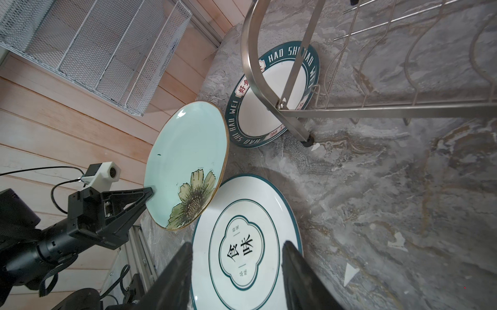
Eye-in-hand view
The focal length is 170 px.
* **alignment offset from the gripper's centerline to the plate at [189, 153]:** 85 millimetres left; 42 millimetres down.
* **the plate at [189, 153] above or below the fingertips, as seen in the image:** Above.
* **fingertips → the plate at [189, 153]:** 218 millimetres.
